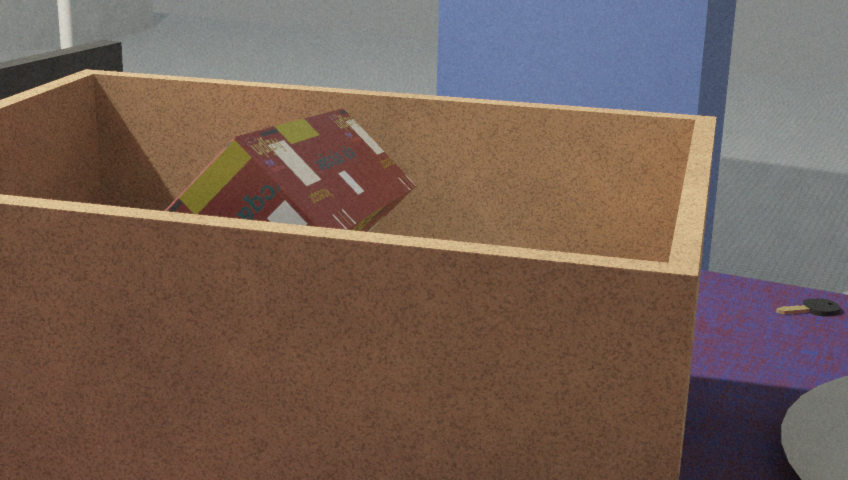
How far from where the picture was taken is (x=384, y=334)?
46.8 cm

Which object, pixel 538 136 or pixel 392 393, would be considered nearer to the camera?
pixel 392 393

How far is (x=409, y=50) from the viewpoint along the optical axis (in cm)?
536.0

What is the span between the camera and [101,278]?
1.612 ft

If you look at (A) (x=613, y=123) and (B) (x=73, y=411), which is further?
(A) (x=613, y=123)

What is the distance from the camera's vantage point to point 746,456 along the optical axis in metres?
0.658

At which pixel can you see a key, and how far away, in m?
(812,308), 0.854 m

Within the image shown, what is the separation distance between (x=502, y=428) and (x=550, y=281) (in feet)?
0.209

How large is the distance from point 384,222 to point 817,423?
269 millimetres

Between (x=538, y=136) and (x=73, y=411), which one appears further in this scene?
(x=538, y=136)

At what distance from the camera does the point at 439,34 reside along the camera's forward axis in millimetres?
2326

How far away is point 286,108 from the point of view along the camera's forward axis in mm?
719

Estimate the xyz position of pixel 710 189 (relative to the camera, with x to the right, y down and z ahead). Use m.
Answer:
(0.554, -0.098, 2.367)

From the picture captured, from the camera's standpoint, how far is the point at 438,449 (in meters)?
0.478

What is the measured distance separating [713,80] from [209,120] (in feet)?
5.417

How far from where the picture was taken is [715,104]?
7.487 feet

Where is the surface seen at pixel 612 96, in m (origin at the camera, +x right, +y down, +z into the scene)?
(0.341, -0.259, 2.212)

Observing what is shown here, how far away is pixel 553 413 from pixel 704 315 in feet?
1.358
